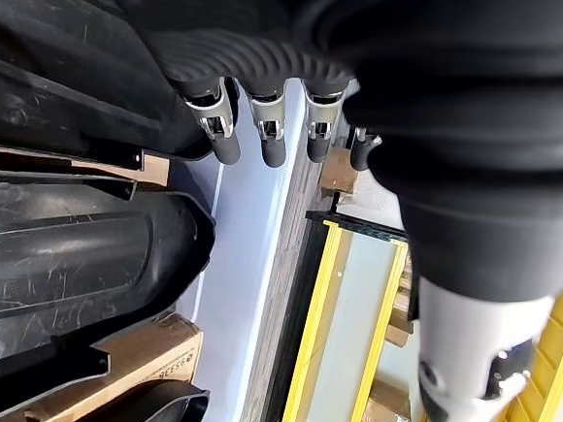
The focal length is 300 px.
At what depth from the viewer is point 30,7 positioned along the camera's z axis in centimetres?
22.0

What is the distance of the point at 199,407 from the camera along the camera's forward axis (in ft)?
1.17

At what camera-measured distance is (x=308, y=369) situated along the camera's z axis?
1073 millimetres

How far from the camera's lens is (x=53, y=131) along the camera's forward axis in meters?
0.25

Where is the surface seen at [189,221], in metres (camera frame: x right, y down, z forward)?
(-0.119, 0.014, 0.399)

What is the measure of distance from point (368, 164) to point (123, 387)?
327mm

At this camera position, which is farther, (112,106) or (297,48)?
(112,106)

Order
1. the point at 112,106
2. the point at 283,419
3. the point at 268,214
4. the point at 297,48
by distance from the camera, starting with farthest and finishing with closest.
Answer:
the point at 283,419 > the point at 268,214 > the point at 112,106 > the point at 297,48

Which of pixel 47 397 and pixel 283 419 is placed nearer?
pixel 47 397

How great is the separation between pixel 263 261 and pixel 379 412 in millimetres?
887

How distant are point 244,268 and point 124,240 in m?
0.15

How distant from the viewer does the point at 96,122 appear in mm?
276

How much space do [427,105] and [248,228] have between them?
1.236 feet

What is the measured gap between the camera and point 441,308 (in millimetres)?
61

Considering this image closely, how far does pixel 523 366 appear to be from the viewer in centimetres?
5.7

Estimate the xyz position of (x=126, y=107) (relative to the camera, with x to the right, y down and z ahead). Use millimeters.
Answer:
(-144, -96, 294)

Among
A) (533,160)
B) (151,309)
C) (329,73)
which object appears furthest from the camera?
(151,309)

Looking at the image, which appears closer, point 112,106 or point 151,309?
point 112,106

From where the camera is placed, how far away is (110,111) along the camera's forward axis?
0.929 feet

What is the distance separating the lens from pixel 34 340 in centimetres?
24.8

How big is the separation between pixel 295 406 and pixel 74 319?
1.01 m

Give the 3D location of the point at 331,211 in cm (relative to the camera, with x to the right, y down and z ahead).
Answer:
(19.6, 0.5, 117.8)

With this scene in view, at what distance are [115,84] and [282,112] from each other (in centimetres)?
20.3
